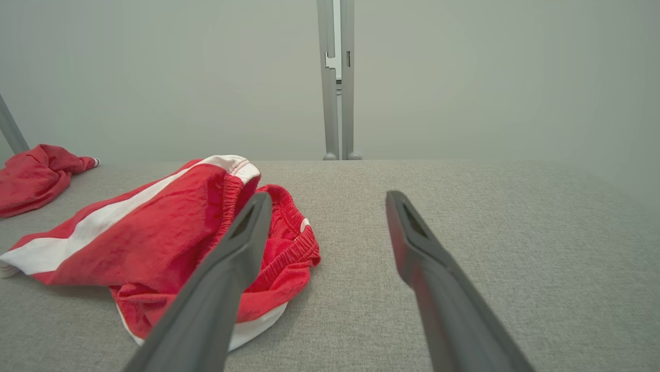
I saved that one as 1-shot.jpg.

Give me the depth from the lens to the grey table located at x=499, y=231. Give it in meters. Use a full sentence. Along the camera's viewing axis, the grey table located at x=499, y=231 is 0.306 metres out.
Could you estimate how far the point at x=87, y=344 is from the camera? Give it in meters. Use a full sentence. The point at x=87, y=344 appears at a camera distance of 0.209 metres.
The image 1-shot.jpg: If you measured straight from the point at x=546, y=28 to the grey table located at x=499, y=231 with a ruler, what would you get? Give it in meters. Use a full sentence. The distance from the point at x=546, y=28 to the grey table located at x=499, y=231 is 0.590 metres.
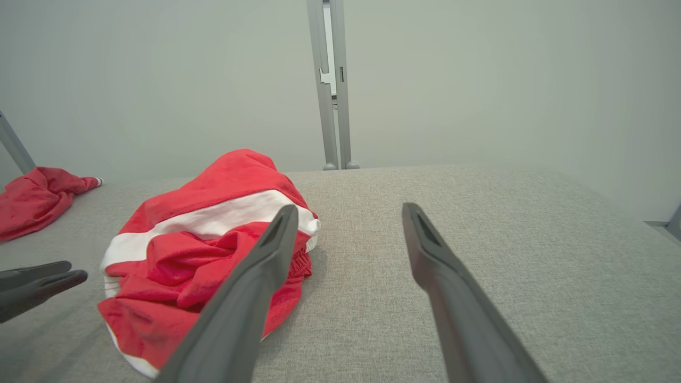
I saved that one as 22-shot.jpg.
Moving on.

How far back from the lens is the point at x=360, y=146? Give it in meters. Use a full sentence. Measured from the camera, the point at x=360, y=146 is 0.766 metres away.
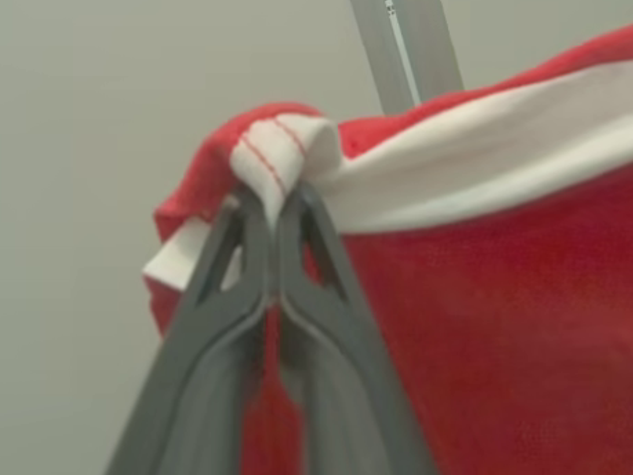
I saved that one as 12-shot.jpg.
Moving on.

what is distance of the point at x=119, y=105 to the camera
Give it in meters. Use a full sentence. Along the camera's viewing axis, the point at x=119, y=105 is 0.459 metres out.
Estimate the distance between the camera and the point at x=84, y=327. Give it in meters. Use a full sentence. The range from the camera to the point at x=84, y=327 is 0.493 metres.
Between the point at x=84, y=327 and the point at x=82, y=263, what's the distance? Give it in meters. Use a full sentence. The point at x=82, y=263 lies at a distance from the point at x=84, y=327 of about 0.050 metres.
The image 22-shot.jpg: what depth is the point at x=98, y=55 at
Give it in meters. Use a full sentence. The depth of the point at x=98, y=55 is 0.653 metres.
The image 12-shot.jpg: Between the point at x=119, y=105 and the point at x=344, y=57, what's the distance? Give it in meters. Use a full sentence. Taking depth into account, the point at x=119, y=105 and the point at x=344, y=57 are 0.176 metres apart.
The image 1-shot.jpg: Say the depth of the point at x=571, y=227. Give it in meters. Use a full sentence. Looking through the camera, the point at x=571, y=227 is about 0.311 metres away.
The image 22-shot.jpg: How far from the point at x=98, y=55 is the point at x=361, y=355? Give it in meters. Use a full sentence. From the point at x=361, y=355 to the point at x=98, y=55 it is 0.925 metres.
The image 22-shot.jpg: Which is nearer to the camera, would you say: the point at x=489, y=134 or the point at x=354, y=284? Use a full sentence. In the comparison between the point at x=489, y=134 and the point at x=354, y=284, the closer to the camera is the point at x=354, y=284.
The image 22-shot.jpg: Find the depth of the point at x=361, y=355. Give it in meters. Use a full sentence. By my estimate, the point at x=361, y=355 is 0.186 metres from the camera.
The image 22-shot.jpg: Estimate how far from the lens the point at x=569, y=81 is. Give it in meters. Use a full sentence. The camera is separated from the point at x=569, y=81 by 0.650 metres.
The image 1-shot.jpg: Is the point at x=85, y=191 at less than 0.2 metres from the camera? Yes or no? no
